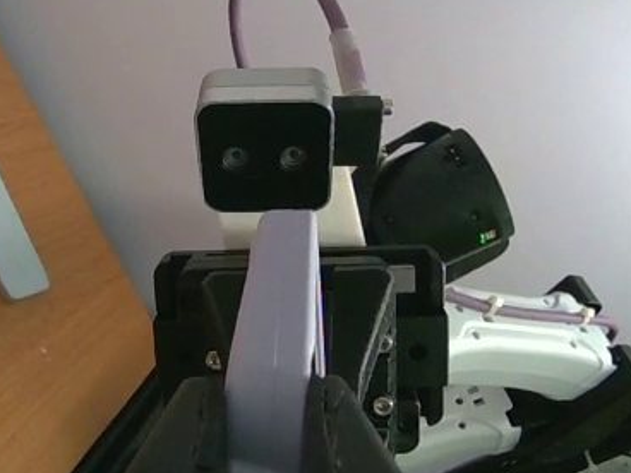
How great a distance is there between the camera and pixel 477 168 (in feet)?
1.034

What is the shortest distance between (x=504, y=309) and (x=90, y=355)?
405 mm

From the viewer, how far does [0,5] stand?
31.11 inches

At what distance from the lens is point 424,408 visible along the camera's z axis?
9.88 inches

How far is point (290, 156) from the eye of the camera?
20.9 cm

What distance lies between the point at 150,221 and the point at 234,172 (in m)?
0.642

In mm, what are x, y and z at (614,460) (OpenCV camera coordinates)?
(323, 240, 782)

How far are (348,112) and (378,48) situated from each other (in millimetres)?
591

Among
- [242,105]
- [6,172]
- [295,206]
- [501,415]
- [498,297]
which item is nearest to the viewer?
[242,105]

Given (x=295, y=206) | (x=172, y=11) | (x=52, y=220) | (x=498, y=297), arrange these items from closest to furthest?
(x=295, y=206)
(x=498, y=297)
(x=52, y=220)
(x=172, y=11)

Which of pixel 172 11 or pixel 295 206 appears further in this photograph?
pixel 172 11

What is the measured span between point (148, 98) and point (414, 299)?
0.635 metres

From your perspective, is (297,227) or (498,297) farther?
(498,297)

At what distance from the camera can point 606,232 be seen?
0.792m

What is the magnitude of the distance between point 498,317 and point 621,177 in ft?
1.368

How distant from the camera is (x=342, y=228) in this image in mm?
237

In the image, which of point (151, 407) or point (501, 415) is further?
point (151, 407)

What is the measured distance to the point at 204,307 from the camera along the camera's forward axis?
8.40 inches

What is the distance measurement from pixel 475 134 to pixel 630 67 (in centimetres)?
17.7

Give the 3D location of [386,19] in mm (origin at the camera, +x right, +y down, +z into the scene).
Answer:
(82, -249, 762)

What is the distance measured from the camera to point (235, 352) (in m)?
0.093

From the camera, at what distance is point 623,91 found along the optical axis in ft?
2.482

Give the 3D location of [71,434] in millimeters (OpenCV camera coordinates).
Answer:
(-210, 170, 574)
